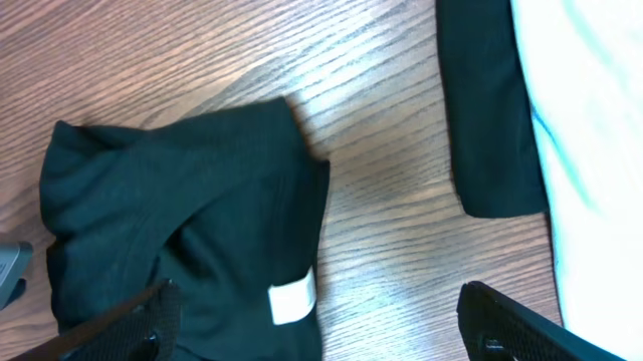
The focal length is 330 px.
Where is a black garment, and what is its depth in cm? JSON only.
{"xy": [184, 202], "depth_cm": 25.0}
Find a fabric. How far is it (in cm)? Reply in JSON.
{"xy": [579, 36], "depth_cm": 19.3}
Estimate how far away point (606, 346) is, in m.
0.237
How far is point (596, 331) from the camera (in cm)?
23.6
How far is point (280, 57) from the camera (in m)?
0.226
